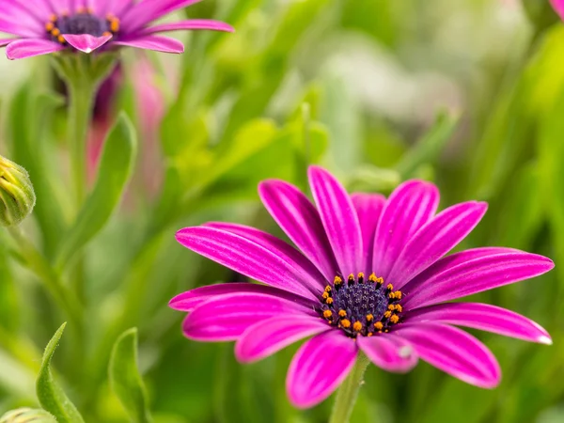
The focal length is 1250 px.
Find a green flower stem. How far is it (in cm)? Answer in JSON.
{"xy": [47, 276], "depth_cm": 23.6}
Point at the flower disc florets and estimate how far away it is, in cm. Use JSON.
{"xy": [361, 305], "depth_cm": 21.2}
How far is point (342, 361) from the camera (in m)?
0.181
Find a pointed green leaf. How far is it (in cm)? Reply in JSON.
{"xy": [104, 189], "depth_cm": 23.2}
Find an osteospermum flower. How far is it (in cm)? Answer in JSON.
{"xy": [356, 286], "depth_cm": 21.7}
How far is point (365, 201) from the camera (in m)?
0.225
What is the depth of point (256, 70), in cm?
28.2
